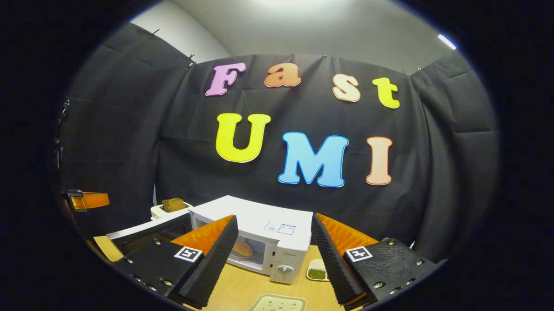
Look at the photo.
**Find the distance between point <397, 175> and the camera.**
64 cm, roughly.

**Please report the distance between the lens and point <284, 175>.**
That's 75 cm.

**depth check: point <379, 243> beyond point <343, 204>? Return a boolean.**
False

